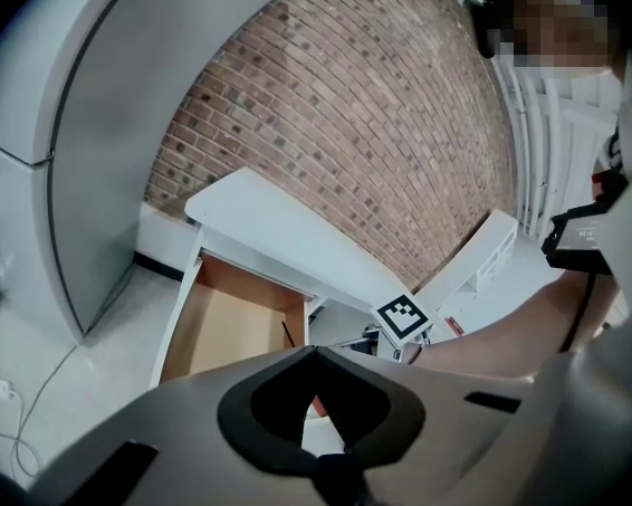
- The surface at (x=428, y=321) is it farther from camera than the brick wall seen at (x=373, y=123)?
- No.
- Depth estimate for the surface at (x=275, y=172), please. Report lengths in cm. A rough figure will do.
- 74 cm.
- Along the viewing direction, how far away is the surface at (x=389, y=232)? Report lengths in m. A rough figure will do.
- 1.11 m.
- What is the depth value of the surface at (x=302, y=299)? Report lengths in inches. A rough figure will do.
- 18 in.
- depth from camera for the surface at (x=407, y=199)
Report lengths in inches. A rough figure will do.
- 39 in.
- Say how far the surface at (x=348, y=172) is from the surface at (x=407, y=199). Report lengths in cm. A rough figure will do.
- 45 cm.
